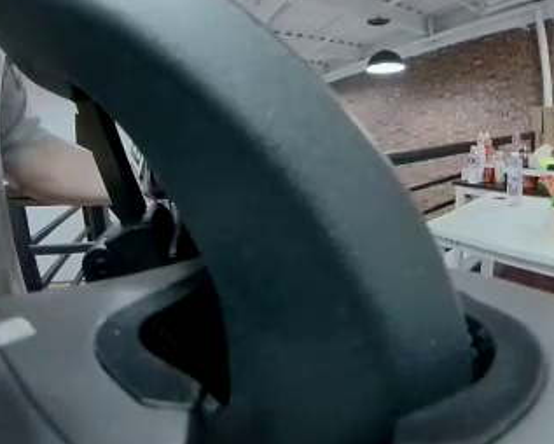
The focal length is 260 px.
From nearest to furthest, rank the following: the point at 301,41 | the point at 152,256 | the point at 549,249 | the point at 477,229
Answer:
the point at 152,256 → the point at 549,249 → the point at 477,229 → the point at 301,41

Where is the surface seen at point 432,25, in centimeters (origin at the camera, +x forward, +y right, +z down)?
(306.2, 259.3, -313.8)

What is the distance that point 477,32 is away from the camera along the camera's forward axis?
238.1 cm

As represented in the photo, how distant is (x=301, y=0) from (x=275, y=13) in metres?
1.09

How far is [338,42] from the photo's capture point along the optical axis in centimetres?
451.1

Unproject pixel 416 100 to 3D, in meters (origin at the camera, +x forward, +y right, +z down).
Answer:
(3.862, 2.463, -2.025)

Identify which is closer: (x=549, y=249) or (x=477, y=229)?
(x=549, y=249)

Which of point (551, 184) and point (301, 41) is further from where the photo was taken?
point (301, 41)

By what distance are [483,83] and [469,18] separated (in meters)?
1.08

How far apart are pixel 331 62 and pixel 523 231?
5892 mm

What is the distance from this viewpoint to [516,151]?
1.14m

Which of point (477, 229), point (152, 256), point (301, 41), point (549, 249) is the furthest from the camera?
point (301, 41)

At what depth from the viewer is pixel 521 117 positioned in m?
2.40

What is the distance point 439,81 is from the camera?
3340mm

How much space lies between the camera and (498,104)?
2607 mm

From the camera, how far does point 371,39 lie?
4.24m

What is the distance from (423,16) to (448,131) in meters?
2.05

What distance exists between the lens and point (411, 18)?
2.95 meters

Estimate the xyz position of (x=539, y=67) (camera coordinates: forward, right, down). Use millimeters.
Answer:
(1930, 3287, -1669)

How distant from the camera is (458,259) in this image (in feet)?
5.32

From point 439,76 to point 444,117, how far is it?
71.9 cm

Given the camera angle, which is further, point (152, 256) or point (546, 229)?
point (546, 229)

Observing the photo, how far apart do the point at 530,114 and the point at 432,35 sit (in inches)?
78.33
